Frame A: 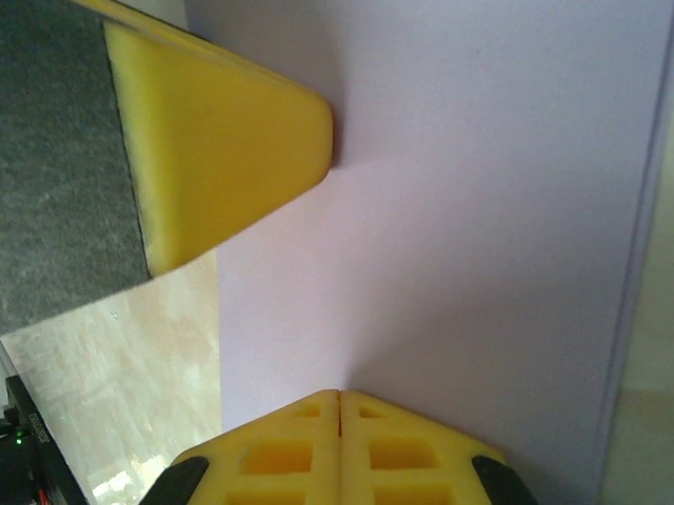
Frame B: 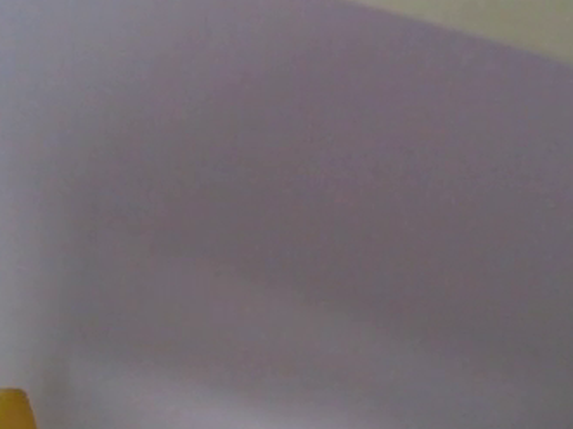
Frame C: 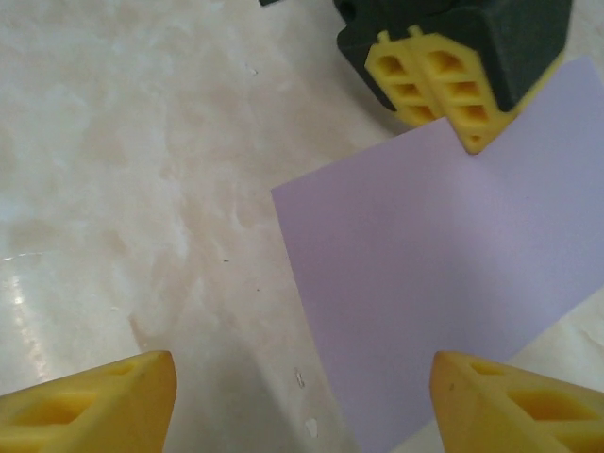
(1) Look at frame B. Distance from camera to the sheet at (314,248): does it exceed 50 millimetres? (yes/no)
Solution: yes
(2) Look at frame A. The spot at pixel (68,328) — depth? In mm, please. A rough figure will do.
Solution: 249 millimetres
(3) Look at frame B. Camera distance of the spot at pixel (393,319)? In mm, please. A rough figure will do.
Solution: 98 millimetres
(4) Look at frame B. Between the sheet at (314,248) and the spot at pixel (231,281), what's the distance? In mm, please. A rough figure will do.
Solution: 13 millimetres
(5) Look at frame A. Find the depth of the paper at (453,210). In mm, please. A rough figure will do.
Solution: 69 millimetres
